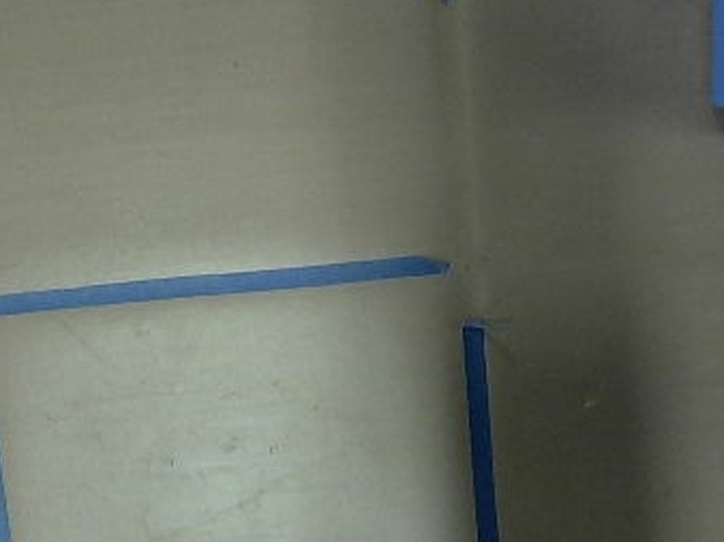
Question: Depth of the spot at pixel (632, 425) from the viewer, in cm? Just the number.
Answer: 45.8

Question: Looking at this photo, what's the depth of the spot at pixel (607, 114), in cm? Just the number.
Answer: 44.1

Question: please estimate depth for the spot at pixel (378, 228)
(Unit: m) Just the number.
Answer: 0.451

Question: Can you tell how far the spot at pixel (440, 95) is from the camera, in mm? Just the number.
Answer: 443

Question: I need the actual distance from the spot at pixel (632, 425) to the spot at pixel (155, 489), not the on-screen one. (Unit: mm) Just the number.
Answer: 226

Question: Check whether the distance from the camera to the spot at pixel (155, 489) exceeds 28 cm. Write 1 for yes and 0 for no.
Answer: 1

